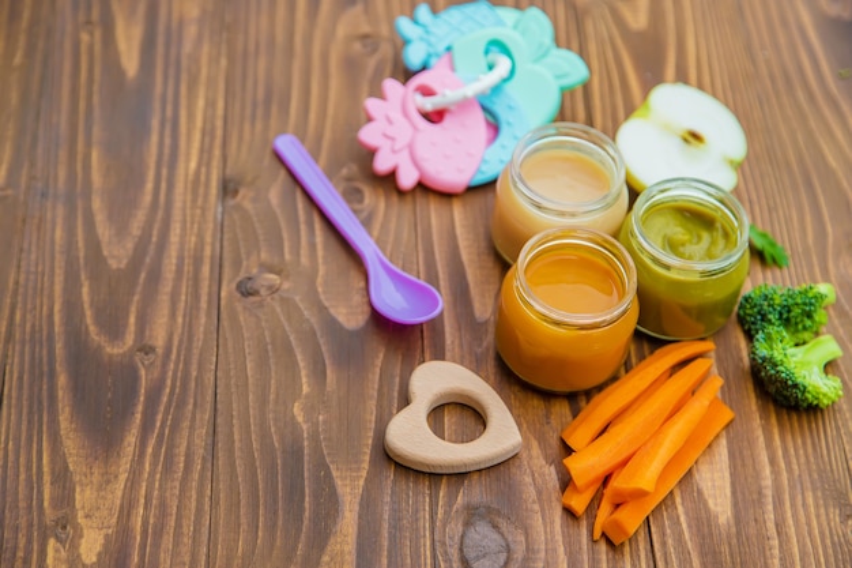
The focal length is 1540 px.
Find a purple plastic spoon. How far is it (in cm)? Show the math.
Pixel: (377, 266)
Endpoints: (278, 136), (423, 320)
Apparent span = sqrt((423 - 278)^2 + (320 - 136)^2) = 234 px
Physical span ≈ 11.1 cm
Distance from the camera = focal length * physical span / apparent span = 1540 * 11.1 / 234 = 73.1 cm
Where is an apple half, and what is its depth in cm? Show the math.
Pixel: (681, 138)
Endpoints: (615, 135), (745, 140)
Apparent span = sqrt((745 - 615)^2 + (140 - 135)^2) = 130 px
Physical span ≈ 6.4 cm
Distance from the camera = focal length * physical span / apparent span = 1540 * 6.4 / 130 = 75.8 cm
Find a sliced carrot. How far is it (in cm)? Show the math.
Pixel: (629, 390)
Endpoints: (564, 439), (708, 339)
Apparent span = sqrt((708 - 564)^2 + (439 - 339)^2) = 175 px
Physical span ≈ 7.8 cm
Distance from the camera = focal length * physical span / apparent span = 1540 * 7.8 / 175 = 68.6 cm
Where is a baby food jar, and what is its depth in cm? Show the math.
Pixel: (568, 309)
Endpoints: (546, 390), (590, 229)
Apparent span = sqrt((590 - 546)^2 + (390 - 229)^2) = 167 px
Physical span ≈ 7.4 cm
Distance from the camera = focal length * physical span / apparent span = 1540 * 7.4 / 167 = 68.2 cm
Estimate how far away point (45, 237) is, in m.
0.736
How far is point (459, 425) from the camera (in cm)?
69.0
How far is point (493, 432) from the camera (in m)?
0.677
